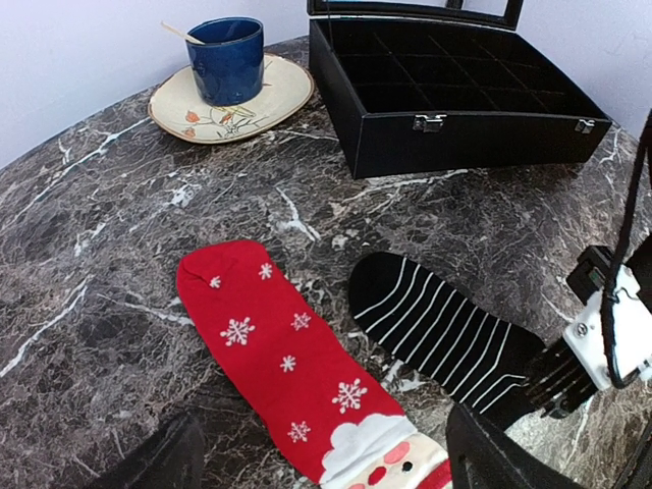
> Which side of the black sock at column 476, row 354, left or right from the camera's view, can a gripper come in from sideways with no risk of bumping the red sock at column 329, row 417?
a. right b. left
a
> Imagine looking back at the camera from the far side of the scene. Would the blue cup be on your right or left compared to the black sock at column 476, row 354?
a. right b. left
a
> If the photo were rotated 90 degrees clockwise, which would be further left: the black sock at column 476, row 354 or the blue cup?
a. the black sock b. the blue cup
a
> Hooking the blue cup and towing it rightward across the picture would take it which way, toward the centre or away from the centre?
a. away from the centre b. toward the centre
b
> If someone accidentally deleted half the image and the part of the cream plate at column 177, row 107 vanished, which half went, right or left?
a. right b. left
b
